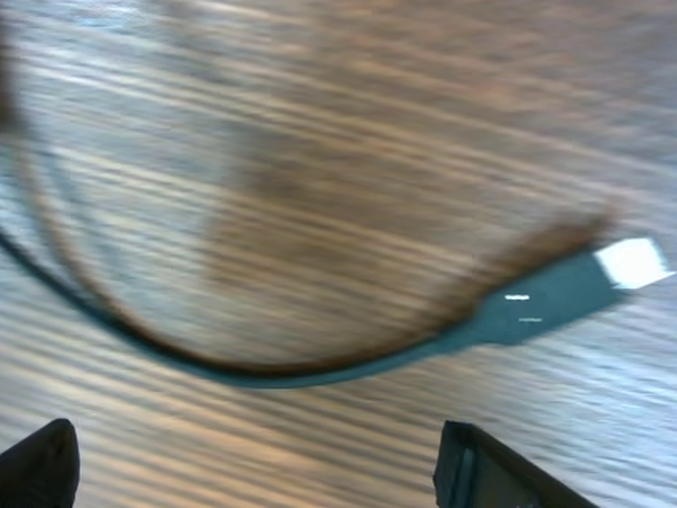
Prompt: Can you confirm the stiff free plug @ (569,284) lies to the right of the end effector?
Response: yep

